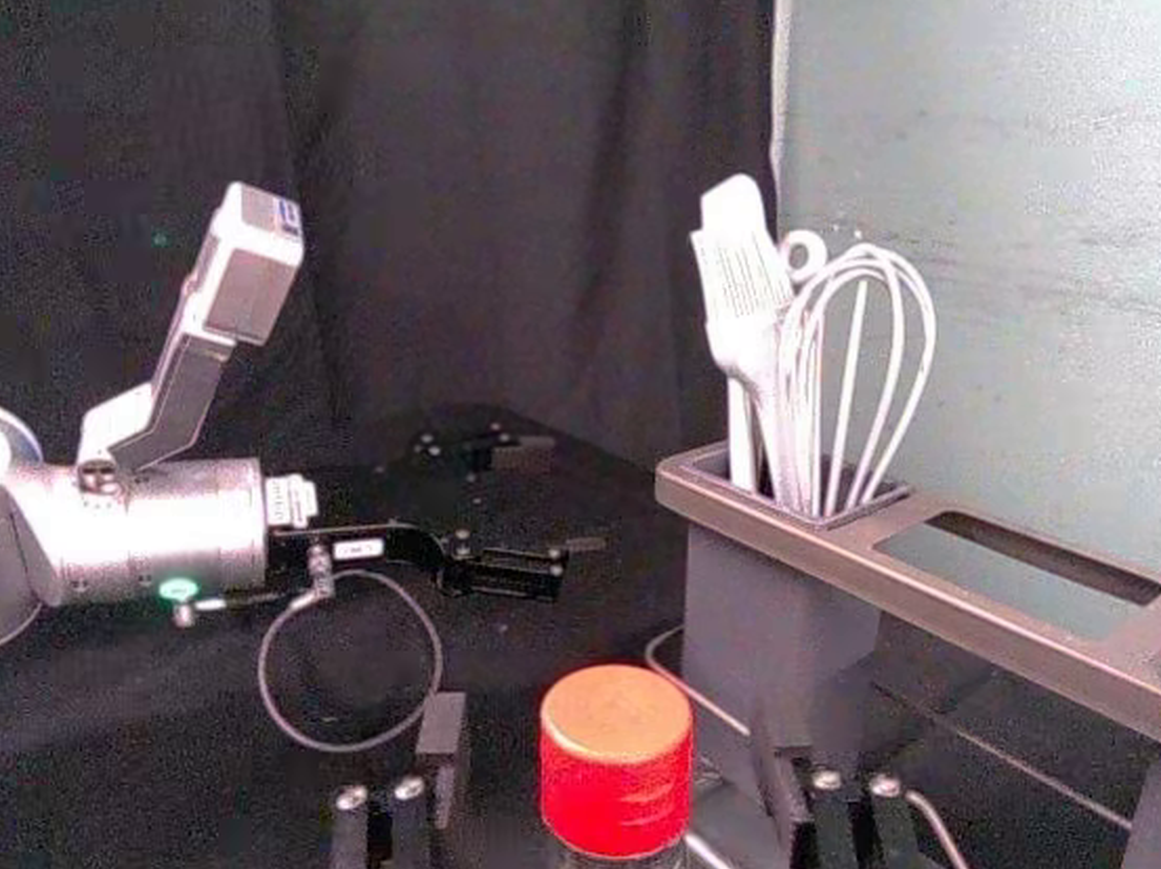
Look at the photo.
Input: Could a parallel gripper set to 10 mm close around the red cap at x=616, y=758? (yes/no)
Output: No.
